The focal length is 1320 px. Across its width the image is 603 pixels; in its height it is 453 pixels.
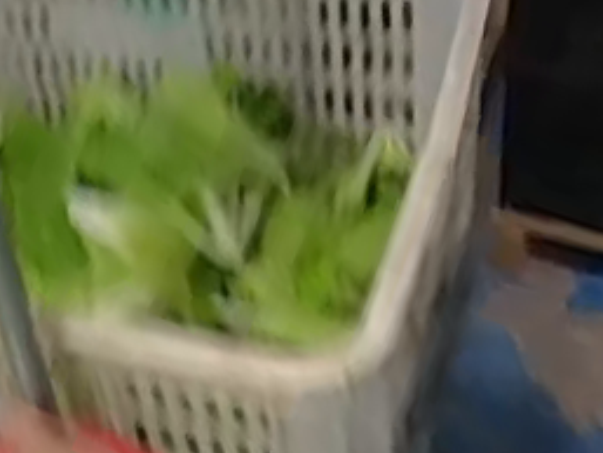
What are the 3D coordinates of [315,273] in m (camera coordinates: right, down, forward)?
(0.010, 0.035, 0.988)

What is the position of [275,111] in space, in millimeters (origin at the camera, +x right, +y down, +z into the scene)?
(-22, -99, 1133)

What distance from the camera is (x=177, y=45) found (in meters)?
1.113

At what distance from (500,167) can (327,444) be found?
1.273m

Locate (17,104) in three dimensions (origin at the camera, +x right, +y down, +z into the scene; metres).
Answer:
(-0.256, -0.110, 1.177)

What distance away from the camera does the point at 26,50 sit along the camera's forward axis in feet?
3.763

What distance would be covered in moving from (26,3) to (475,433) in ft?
2.872

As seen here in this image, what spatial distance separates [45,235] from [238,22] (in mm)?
239

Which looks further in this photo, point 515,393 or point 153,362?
point 515,393

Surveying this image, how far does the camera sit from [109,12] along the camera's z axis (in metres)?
1.104

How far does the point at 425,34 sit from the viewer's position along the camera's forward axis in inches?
40.68

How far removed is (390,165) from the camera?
3.711ft

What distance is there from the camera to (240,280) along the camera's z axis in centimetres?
97.3

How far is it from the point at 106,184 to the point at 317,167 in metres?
0.218

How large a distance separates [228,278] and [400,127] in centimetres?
22.7

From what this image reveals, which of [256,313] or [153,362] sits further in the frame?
[256,313]

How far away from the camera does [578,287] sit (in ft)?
6.987

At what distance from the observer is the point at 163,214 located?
998mm

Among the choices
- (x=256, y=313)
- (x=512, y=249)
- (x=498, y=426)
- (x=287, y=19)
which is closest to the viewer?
(x=256, y=313)

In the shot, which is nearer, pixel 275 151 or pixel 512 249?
pixel 275 151

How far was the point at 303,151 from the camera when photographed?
45.21 inches

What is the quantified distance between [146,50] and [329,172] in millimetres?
192

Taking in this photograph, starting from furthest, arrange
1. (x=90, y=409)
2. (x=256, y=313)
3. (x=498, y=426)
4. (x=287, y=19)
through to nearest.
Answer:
(x=498, y=426)
(x=287, y=19)
(x=256, y=313)
(x=90, y=409)
